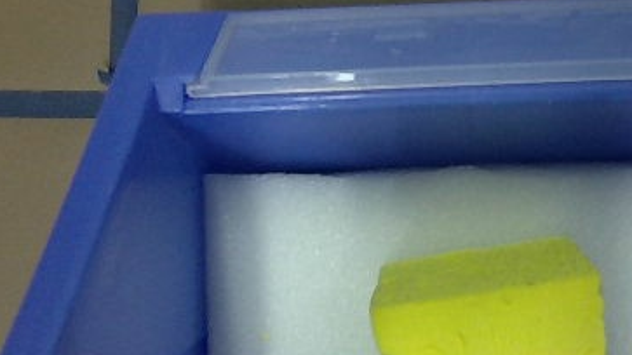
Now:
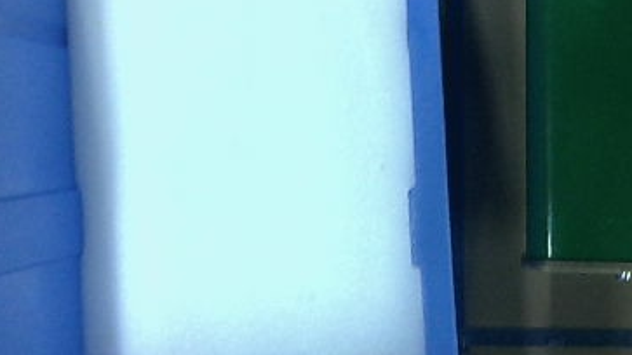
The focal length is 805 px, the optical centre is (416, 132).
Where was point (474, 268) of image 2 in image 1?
out of view
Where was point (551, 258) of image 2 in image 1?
out of view
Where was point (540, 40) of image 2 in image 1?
out of view
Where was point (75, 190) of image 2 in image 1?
out of view
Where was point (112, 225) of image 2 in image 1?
out of view
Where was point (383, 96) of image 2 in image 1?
out of view
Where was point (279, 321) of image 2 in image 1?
out of view
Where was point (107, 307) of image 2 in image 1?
out of view
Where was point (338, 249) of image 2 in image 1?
out of view
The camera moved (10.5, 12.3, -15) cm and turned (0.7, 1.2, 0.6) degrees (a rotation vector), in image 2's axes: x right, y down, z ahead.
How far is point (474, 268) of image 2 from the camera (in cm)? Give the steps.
Same point in image 1: out of view, so can't triangulate
Depth by eye ≈ 43.5 cm
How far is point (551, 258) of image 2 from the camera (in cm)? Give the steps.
Same point in image 1: out of view, so can't triangulate
Depth by eye ≈ 36.3 cm
